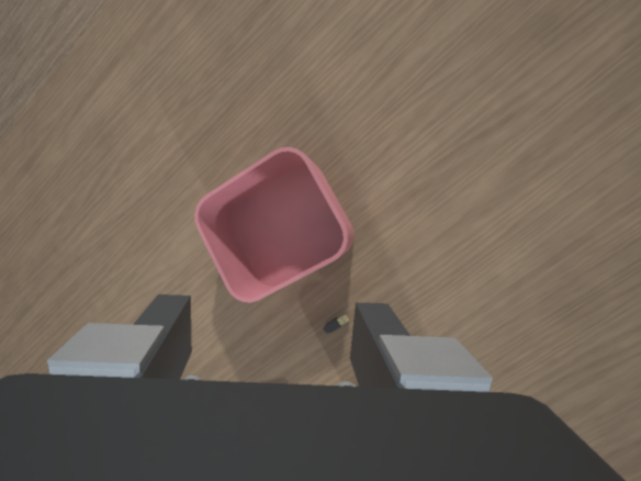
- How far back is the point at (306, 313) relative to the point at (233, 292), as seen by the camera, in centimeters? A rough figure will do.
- The gap is 7 centimetres.
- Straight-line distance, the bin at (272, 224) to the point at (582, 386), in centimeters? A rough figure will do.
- My estimate is 36 centimetres.
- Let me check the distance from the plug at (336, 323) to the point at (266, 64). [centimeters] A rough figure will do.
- It's about 33 centimetres.
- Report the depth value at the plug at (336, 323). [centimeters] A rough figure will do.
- Roughly 40 centimetres from the viewpoint.
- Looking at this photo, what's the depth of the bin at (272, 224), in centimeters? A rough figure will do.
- The depth is 42 centimetres.
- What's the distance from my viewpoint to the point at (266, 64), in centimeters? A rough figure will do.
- Depth: 42 centimetres.
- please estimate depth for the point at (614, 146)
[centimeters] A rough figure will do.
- The point at (614, 146) sits about 37 centimetres away.
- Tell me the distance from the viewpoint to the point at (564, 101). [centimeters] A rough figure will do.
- Around 37 centimetres.
